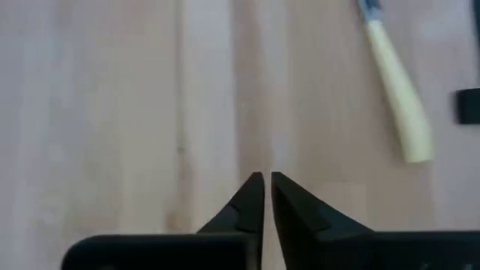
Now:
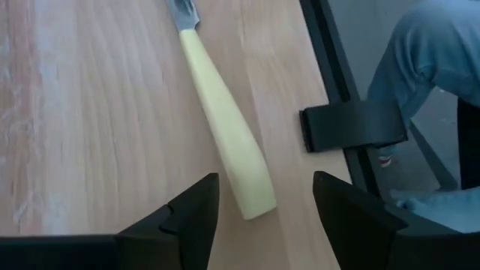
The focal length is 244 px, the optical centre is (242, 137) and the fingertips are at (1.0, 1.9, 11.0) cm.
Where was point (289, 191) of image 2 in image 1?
[442, 149]
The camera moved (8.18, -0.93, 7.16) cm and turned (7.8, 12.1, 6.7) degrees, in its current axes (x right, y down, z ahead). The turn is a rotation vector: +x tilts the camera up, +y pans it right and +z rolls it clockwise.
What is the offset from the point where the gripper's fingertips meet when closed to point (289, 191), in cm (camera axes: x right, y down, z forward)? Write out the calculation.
In image 1: (442, 149)
Lens distortion: small
With the camera's turn undone = (442, 149) rotated by (-7.8, -12.1, -6.7) degrees = (371, 161)
Shift in x = 371 - 289 = 82 px
Pixels from centre = 371 - 242 = 129 px
Depth = (focal length * move right - pixels from centre * move ahead) / shift = (244 * 8.18 - 129 * 7.16) / 82 = (1995.92 - 923.64) / 82 = 1072.28 / 82 = 13.1 cm
Right of the camera = (x - centre x) * depth / focal length = (289 - 242) * 13.1 / 244 = 2.5 cm
Down from the camera = (y - centre y) * depth / focal length = (191 - 137) * 13.1 / 244 = 2.9 cm
From the fingertips = (right, down, depth) - fingertips = (2.5, 2.9, 13.1) - (1.0, 1.9, 11.0) = (1.5, 1.0, 2.1) cm
Between the fingers? no
